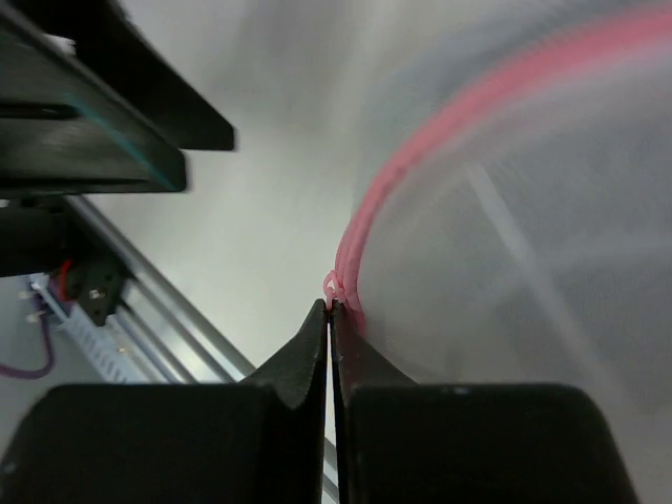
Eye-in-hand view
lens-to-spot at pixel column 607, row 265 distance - 0.177 metres.
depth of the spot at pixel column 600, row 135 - 0.173 metres.
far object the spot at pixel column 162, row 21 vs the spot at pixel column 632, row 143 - The spot at pixel column 162, row 21.
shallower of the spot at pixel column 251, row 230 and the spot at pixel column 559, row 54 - The spot at pixel column 559, row 54.
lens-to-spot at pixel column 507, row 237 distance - 0.194 metres.
